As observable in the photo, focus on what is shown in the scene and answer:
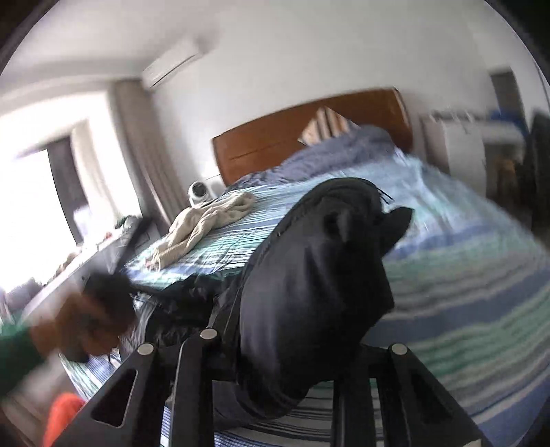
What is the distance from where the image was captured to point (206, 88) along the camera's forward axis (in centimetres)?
166.2

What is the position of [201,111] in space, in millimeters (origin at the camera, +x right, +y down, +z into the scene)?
(-715, -1321, 1802)

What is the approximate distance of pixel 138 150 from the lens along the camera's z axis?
6.094ft

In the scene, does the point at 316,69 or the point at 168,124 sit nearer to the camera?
the point at 316,69

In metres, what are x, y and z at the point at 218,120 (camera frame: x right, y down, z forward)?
(-0.527, -1.183, 1.803)

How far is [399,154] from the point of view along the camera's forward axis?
1050 mm

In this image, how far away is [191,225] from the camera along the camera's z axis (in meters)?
0.882

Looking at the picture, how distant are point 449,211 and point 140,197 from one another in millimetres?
2501

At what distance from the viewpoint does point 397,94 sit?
3.802 ft

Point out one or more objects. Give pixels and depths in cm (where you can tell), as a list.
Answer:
- green sleeve [17,356]
- bed [481,292]
- wooden headboard [278,135]: 163.6 cm
- beige garment [203,227]: 82.6 cm
- jacket [320,275]

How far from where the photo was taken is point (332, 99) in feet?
4.493

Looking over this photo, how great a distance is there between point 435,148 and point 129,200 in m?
3.062

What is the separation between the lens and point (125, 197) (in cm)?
199.3

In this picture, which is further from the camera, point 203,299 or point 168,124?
point 168,124

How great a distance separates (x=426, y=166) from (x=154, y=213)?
2499 mm

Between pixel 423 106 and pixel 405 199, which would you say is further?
pixel 423 106

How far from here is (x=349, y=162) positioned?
122.1 centimetres

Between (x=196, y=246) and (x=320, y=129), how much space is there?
128.2cm
